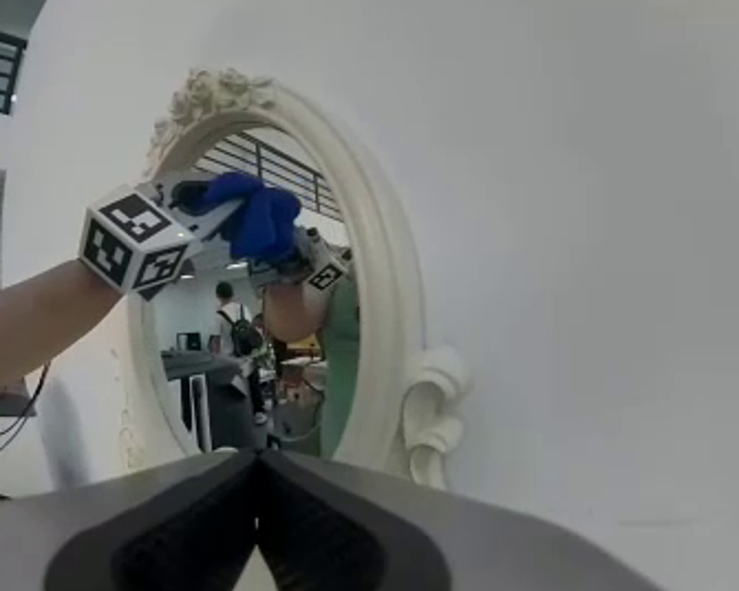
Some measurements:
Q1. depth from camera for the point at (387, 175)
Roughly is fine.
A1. 35 cm from the camera.

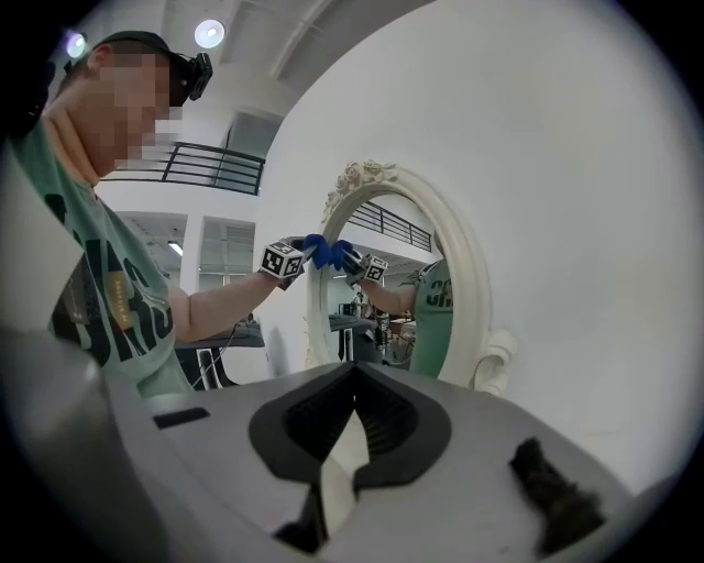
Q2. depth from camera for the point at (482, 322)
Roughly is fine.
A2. 20 cm from the camera.

